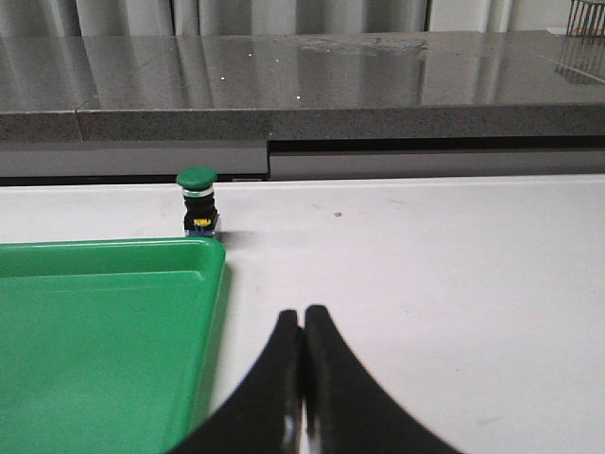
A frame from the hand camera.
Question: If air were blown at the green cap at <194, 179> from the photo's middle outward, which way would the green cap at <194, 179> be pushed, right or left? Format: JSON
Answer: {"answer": "left"}

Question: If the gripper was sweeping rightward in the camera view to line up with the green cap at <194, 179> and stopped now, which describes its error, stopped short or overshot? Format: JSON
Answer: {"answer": "overshot"}

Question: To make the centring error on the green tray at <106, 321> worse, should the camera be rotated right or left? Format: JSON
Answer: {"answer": "right"}

